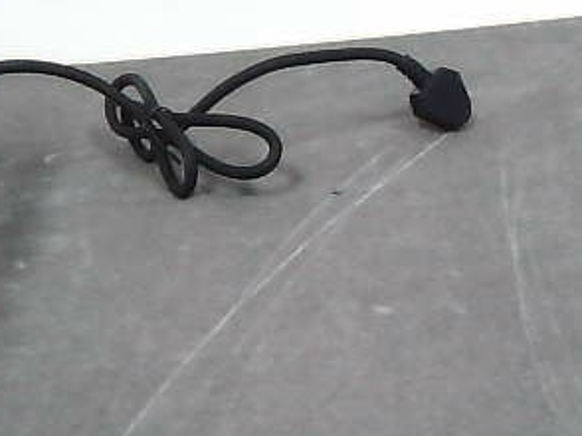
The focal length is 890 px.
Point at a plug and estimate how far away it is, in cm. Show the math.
Location: (442, 102)
Edge pixels: (423, 81), (464, 121)
Span in the image = sqrt((464 - 423)**2 + (121 - 81)**2) = 57 px
Physical span ~ 3.4 cm
Distance = focal length * physical span / span in the image = 890 * 3.4 / 57 = 53.1 cm
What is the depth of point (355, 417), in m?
0.324
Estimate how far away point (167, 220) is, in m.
0.462
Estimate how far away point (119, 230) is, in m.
0.456
